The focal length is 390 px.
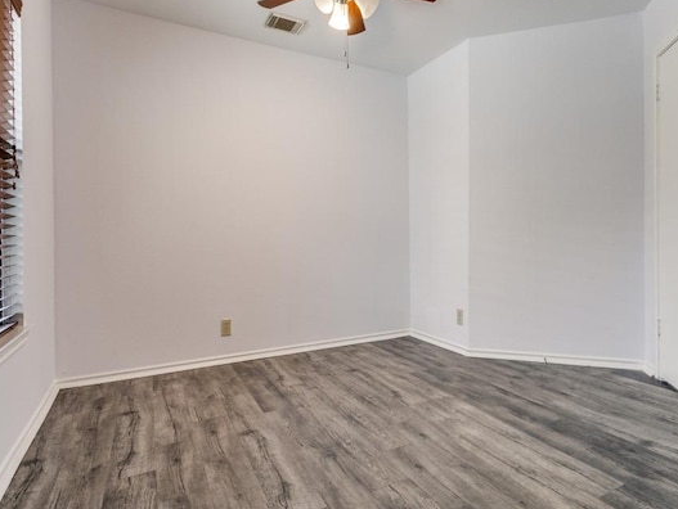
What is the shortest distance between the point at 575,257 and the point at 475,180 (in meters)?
0.97

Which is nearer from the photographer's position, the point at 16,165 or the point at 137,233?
the point at 16,165

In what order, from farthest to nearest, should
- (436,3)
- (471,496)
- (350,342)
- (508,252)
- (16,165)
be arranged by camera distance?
1. (350,342)
2. (508,252)
3. (436,3)
4. (16,165)
5. (471,496)

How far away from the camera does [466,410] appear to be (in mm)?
2205

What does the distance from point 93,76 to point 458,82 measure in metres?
2.78

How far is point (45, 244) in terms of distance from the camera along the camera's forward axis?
8.03 feet

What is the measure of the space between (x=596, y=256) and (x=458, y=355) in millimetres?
1320

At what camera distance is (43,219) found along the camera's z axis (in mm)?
2389

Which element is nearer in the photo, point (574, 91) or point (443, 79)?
point (574, 91)

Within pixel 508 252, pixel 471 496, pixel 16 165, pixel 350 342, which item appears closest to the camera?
pixel 471 496

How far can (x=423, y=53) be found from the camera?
335cm

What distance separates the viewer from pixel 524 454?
175cm

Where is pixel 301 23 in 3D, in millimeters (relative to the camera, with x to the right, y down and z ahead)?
(-275, -1745, 2865)

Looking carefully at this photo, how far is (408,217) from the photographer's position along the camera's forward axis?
392 cm

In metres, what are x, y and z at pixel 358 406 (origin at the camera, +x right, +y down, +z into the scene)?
(0.12, 0.89, 2.30)

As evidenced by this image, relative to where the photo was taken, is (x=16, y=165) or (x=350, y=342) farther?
(x=350, y=342)

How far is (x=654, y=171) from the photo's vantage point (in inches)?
101

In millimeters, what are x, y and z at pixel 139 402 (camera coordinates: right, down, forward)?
(-1200, 895, 2435)

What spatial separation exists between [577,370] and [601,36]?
2513 mm

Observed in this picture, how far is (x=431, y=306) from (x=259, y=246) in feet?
5.56

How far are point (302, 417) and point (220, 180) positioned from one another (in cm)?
189

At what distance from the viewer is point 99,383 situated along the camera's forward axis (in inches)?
108

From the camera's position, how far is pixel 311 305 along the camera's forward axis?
3468 millimetres
